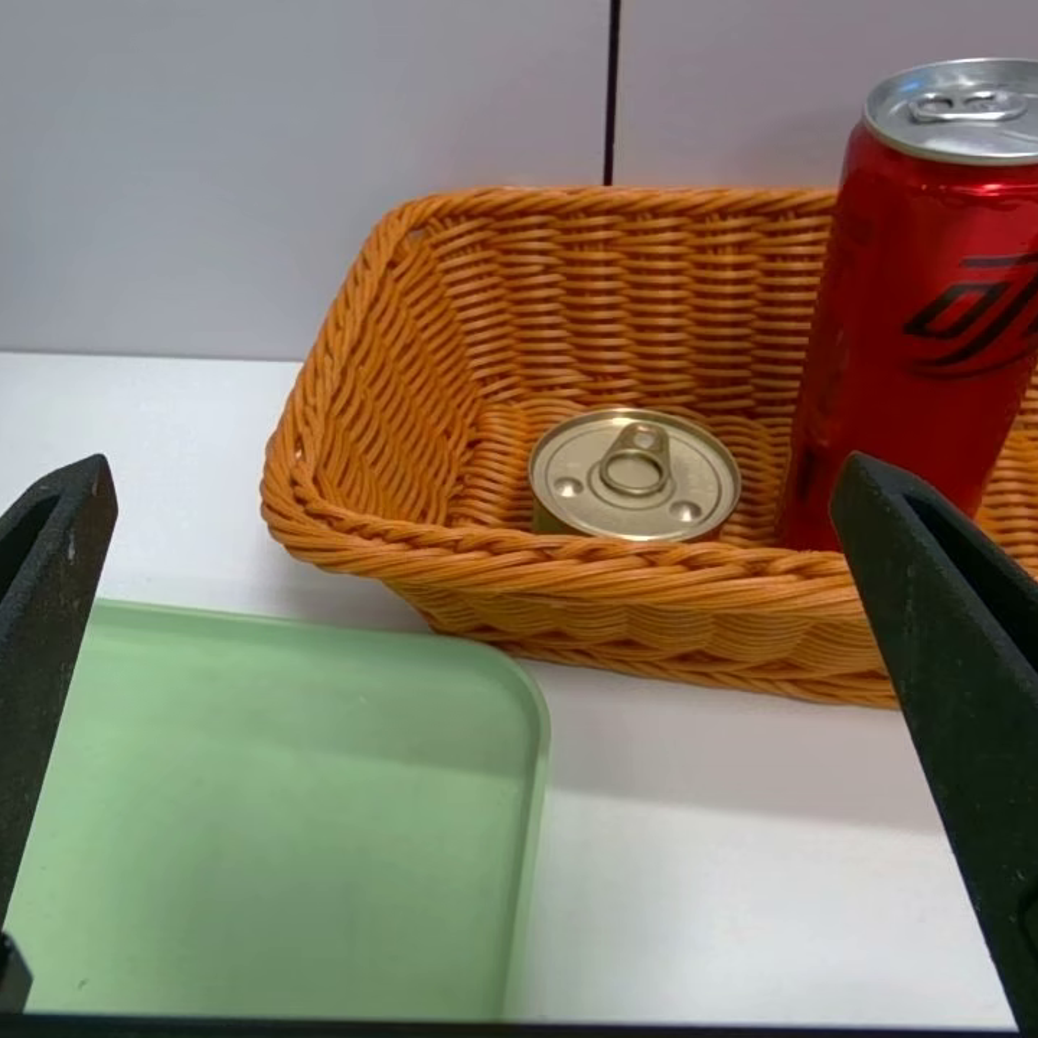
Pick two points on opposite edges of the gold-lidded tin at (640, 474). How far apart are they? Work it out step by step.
Real size ≈ 6.6 cm
Edges: (530, 465), (740, 483)
Apparent size = √((740 - 530)² + (483 - 465)²) = 211 px
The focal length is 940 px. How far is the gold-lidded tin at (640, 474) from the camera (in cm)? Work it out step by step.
Distance from the camera = focal length · real size / apparent size = 940 · 6.6 / 211 = 29.4 cm
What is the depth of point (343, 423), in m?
0.289
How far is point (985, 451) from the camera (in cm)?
25.4
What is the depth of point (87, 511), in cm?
11.3
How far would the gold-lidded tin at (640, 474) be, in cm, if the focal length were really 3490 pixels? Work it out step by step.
Distance from the camera = focal length · real size / apparent size = 3490 · 6.6 / 211 = 109.2 cm
